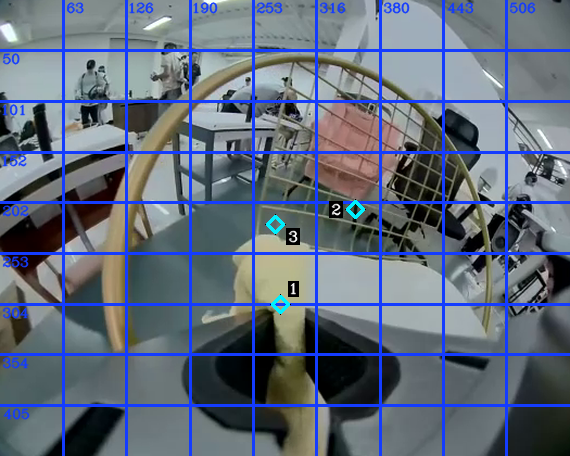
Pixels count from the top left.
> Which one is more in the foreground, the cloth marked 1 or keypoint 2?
The cloth marked 1
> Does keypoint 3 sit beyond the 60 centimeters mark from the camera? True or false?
True
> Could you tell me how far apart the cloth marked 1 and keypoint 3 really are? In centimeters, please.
95.9 centimeters
